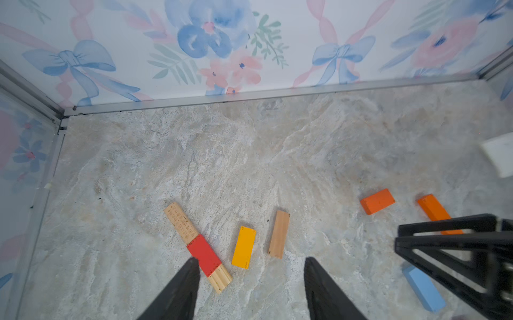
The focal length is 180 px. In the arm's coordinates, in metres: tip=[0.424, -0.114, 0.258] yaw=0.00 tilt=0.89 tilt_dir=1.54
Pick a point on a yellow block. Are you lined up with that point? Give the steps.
Yellow block: at (246, 234)
Going straight down, the gripper lands at: (247, 252)
Gap right in the picture: about -0.002 m
Gap up in the picture: about 0.028 m
Picture right, in the arm's axes = (cos(yaw), sin(yaw)) = (cos(0.00), sin(0.00)) = (1.000, 0.000)
Picture up, in the arm's axes = (-sin(yaw), cos(yaw)) = (0.000, 1.000)
Move = gap right * picture right + gap up * picture up = -0.002 * (1.000, 0.000) + 0.028 * (0.000, 1.000) = (-0.002, 0.028) m
New position = tip + move = (0.424, -0.114) + (-0.002, 0.028) = (0.422, -0.086) m
Length of the move = sqrt((-0.002)^2 + 0.028^2) = 0.028 m
Lined up (within 0.02 m)? 0.028 >= 0.02, so no
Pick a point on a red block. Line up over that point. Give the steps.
Red block: at (198, 247)
Going straight down, the gripper lands at: (247, 252)
Gap right in the picture: about -0.083 m
Gap up in the picture: about 0.008 m
Picture right, in the arm's axes = (cos(yaw), sin(yaw)) = (cos(0.00), sin(0.00)) = (1.000, 0.000)
Picture up, in the arm's axes = (-sin(yaw), cos(yaw)) = (0.000, 1.000)
Move = gap right * picture right + gap up * picture up = -0.083 * (1.000, 0.000) + 0.008 * (0.000, 1.000) = (-0.083, 0.008) m
New position = tip + move = (0.424, -0.114) + (-0.083, 0.008) = (0.341, -0.106) m
Length of the move = sqrt((-0.083)^2 + 0.008^2) = 0.083 m
Lined up to begin with (within 0.02 m)? 0.083 >= 0.02, so no
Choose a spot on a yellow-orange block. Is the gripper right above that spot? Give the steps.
Yellow-orange block: at (431, 207)
Going straight down, the gripper lands at: (247, 252)
Gap right in the picture: about 0.359 m
Gap up in the picture: about 0.074 m
Picture right, in the arm's axes = (cos(yaw), sin(yaw)) = (cos(0.00), sin(0.00)) = (1.000, 0.000)
Picture up, in the arm's axes = (-sin(yaw), cos(yaw)) = (0.000, 1.000)
Move = gap right * picture right + gap up * picture up = 0.359 * (1.000, 0.000) + 0.074 * (0.000, 1.000) = (0.359, 0.074) m
New position = tip + move = (0.424, -0.114) + (0.359, 0.074) = (0.783, -0.040) m
Length of the move = sqrt(0.359^2 + 0.074^2) = 0.367 m
Lined up (within 0.02 m)? 0.367 >= 0.02, so no
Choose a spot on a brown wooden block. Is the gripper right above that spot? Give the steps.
Brown wooden block: at (278, 238)
Going straight down, the gripper lands at: (247, 252)
Gap right in the picture: about 0.055 m
Gap up in the picture: about 0.021 m
Picture right, in the arm's axes = (cos(yaw), sin(yaw)) = (cos(0.00), sin(0.00)) = (1.000, 0.000)
Picture up, in the arm's axes = (-sin(yaw), cos(yaw)) = (0.000, 1.000)
Move = gap right * picture right + gap up * picture up = 0.055 * (1.000, 0.000) + 0.021 * (0.000, 1.000) = (0.055, 0.021) m
New position = tip + move = (0.424, -0.114) + (0.055, 0.021) = (0.479, -0.093) m
Length of the move = sqrt(0.055^2 + 0.021^2) = 0.059 m
Lined up (within 0.02 m)? 0.059 >= 0.02, so no
